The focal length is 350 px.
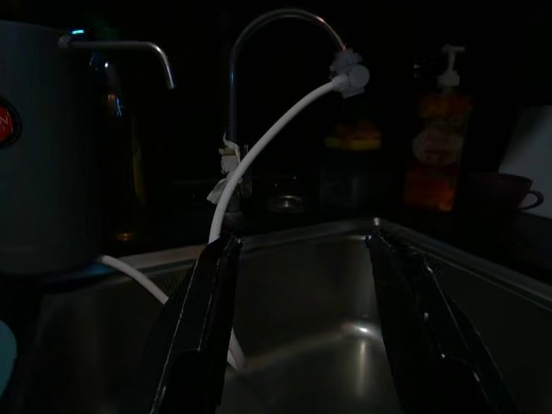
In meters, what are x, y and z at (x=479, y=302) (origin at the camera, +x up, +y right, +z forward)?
(-0.131, 0.277, 0.471)

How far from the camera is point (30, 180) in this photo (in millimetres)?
333

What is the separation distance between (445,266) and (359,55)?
32.8 cm

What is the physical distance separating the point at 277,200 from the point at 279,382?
0.289 meters

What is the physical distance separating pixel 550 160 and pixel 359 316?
441 mm

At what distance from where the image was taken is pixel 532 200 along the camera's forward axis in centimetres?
62.9

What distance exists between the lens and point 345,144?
60.9 centimetres

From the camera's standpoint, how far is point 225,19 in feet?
1.695

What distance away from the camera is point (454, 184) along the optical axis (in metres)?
0.607

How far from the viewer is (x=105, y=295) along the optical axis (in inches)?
16.39

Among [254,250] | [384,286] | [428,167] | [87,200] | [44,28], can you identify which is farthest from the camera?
[428,167]

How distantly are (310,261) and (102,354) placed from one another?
31.2 centimetres

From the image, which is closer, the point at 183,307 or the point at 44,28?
the point at 183,307

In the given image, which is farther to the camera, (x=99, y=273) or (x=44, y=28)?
(x=99, y=273)

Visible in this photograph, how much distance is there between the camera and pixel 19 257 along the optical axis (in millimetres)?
353

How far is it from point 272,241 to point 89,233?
0.253 meters

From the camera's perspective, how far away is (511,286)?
442 millimetres

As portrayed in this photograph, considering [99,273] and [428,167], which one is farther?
[428,167]

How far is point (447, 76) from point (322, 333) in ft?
1.573

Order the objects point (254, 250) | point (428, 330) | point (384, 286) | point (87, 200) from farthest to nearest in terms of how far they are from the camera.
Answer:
1. point (254, 250)
2. point (87, 200)
3. point (384, 286)
4. point (428, 330)

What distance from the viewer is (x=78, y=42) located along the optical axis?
32.5 centimetres

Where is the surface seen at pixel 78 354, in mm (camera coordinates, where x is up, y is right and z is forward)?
(-162, -215, 378)

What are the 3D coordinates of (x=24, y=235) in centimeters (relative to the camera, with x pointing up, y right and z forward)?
(-2.9, -25.0, 34.7)
